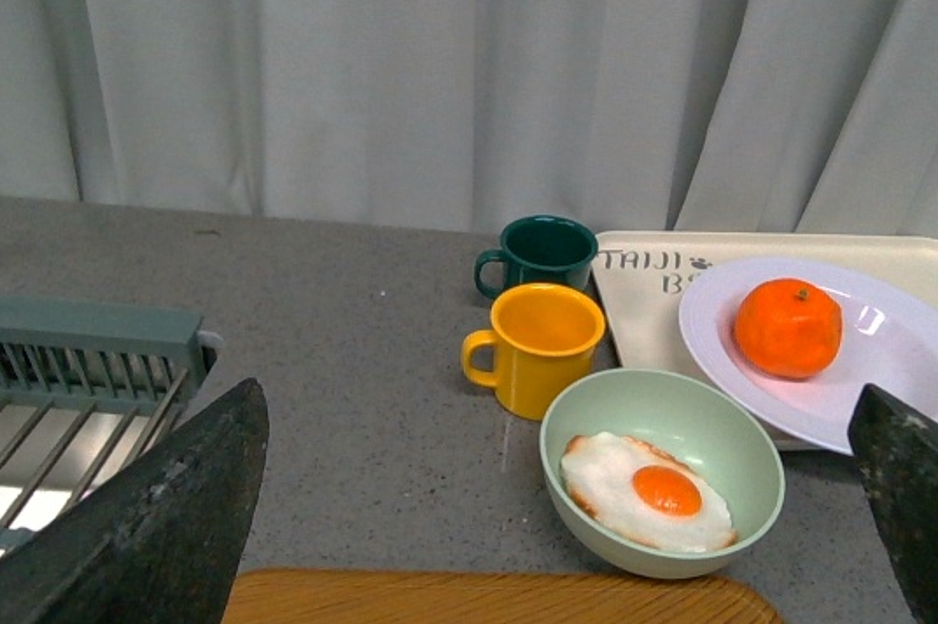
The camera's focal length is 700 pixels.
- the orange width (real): 73 millimeters
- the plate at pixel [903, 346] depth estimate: 558 millimeters
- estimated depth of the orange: 493 millimeters
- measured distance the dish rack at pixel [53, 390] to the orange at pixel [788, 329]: 560 millimeters
